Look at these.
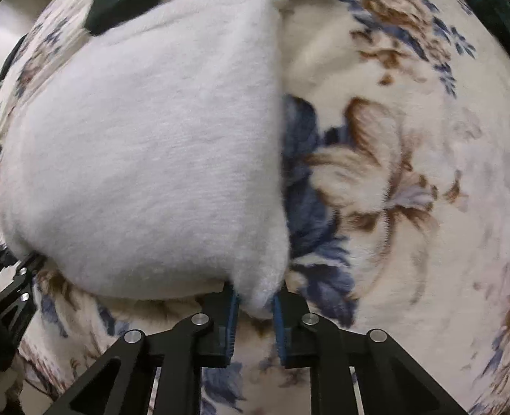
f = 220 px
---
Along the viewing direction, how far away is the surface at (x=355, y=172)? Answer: In camera coordinates, the surface at (x=355, y=172) has a depth of 12.5 cm.
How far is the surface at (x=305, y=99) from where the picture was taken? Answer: The camera sees the surface at (x=305, y=99) at a depth of 13.7 cm.
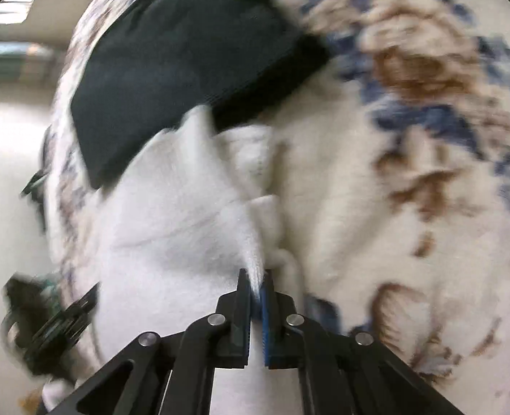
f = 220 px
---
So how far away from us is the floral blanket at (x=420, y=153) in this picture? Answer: The camera is separated from the floral blanket at (x=420, y=153) by 10.6 cm.
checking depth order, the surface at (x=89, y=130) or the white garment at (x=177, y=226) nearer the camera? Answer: Between the white garment at (x=177, y=226) and the surface at (x=89, y=130), the nearer to the camera turns out to be the white garment at (x=177, y=226).
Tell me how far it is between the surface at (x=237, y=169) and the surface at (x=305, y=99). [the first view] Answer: The distance separating the surface at (x=237, y=169) and the surface at (x=305, y=99) is roughly 9.1 cm.
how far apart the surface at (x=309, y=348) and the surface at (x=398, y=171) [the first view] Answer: The vector from the surface at (x=309, y=348) to the surface at (x=398, y=171) has a length of 12.2 cm.
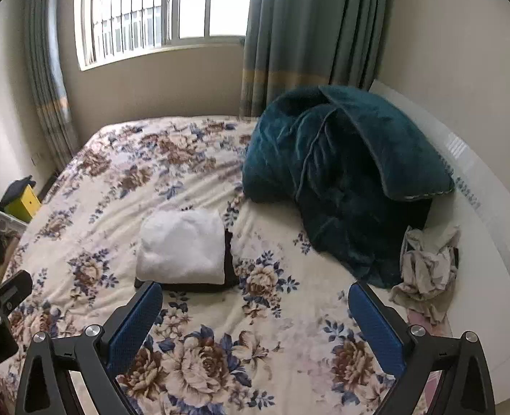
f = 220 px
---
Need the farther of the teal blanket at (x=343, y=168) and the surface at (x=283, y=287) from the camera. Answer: Between the teal blanket at (x=343, y=168) and the surface at (x=283, y=287), the object deeper in the scene is the teal blanket at (x=343, y=168).
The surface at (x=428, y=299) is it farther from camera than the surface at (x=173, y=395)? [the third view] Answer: yep
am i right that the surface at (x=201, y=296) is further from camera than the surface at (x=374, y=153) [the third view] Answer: nope
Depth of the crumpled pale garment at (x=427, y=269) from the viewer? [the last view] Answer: The camera sees the crumpled pale garment at (x=427, y=269) at a depth of 53.7 cm.
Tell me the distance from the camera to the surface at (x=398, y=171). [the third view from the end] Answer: In camera coordinates, the surface at (x=398, y=171) has a depth of 12.0 cm.
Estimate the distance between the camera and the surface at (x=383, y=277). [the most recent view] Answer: The photo places the surface at (x=383, y=277) at a depth of 58.5 cm.
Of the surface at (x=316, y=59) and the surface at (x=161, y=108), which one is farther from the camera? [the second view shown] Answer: Between the surface at (x=161, y=108) and the surface at (x=316, y=59), the one lying at greater depth is the surface at (x=161, y=108).
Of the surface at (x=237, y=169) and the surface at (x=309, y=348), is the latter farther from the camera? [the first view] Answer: nope
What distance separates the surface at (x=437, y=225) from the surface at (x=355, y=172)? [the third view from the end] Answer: The distance from the surface at (x=437, y=225) to the surface at (x=355, y=172) is 7.1 cm.
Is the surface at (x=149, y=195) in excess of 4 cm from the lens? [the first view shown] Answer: yep
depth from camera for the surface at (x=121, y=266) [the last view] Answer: The surface at (x=121, y=266) sits 55.9 cm from the camera.
